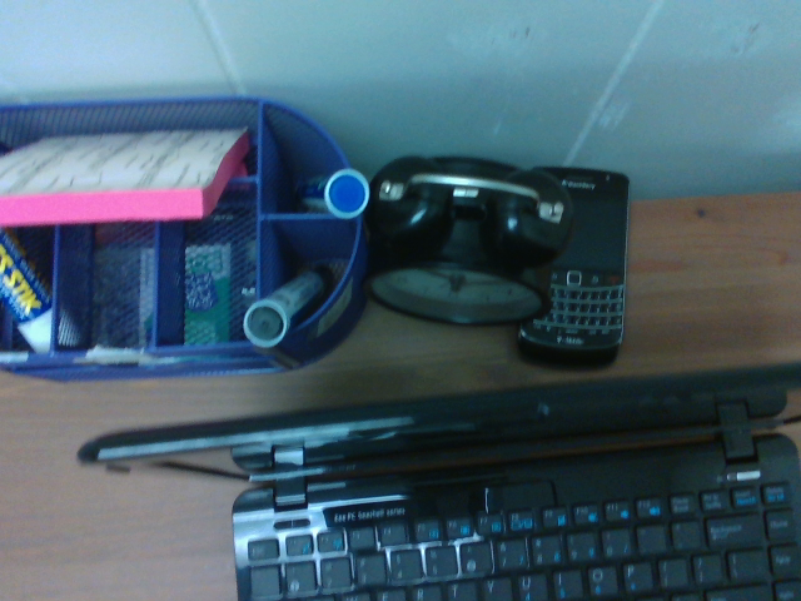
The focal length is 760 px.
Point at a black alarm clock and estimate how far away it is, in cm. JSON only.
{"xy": [457, 249], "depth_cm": 32.6}
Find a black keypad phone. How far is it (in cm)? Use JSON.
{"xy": [577, 271], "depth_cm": 41.2}
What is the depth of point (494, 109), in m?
0.379
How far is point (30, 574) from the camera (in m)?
0.415
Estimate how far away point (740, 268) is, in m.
0.428
